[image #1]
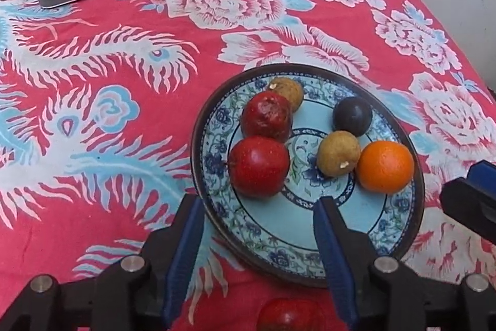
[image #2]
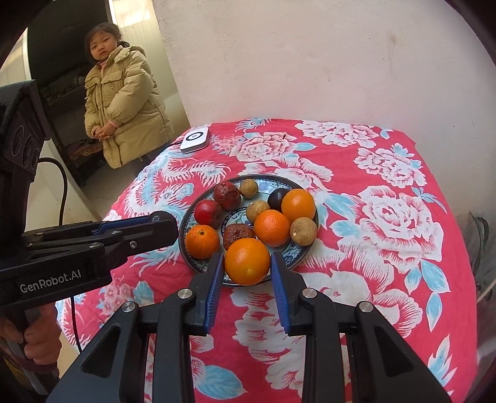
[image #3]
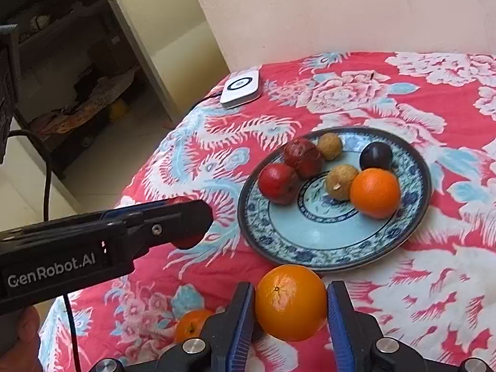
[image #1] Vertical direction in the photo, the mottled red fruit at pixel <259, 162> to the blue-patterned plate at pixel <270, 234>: down.
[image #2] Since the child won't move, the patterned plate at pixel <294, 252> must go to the left in the image to meet it.
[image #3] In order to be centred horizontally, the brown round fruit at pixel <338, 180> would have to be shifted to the left.
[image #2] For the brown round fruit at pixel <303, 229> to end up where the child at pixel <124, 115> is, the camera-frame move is 54.1 centimeters left, 39.0 centimeters up and 42.8 centimeters forward.
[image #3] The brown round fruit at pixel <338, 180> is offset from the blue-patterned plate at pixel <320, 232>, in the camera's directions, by 1.3 centimeters right, 3.6 centimeters up and 0.3 centimeters back.
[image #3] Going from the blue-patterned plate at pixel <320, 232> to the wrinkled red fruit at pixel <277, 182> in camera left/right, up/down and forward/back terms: 3.1 centimeters left, 3.6 centimeters up and 1.1 centimeters forward.
